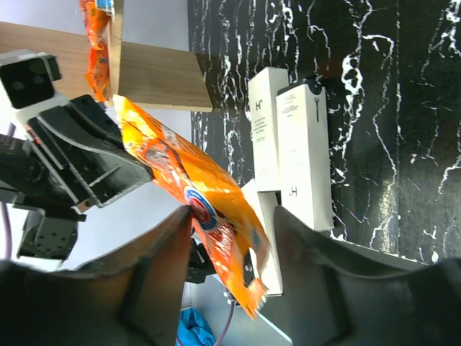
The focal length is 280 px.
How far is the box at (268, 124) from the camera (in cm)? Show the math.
Real size ≈ 16.3 cm
Opposite edges: (268, 68), (268, 190)
Size in pixels = 190 - 68 = 122 px
Distance = focal length · real size / size in pixels = 280 · 16.3 / 122 = 37.4 cm
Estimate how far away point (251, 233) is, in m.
0.136
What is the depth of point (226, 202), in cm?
13.7
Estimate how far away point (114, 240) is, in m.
0.759
